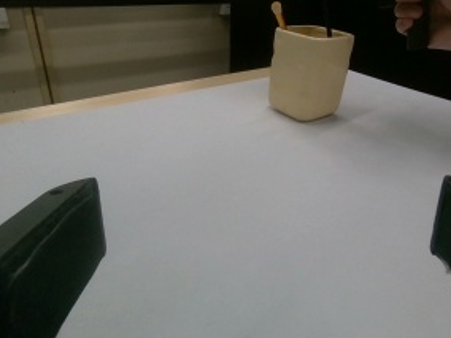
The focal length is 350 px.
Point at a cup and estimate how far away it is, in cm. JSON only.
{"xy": [312, 54], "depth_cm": 41.4}
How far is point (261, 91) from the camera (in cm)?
56.3
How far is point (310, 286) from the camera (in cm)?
23.1
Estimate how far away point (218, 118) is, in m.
0.460
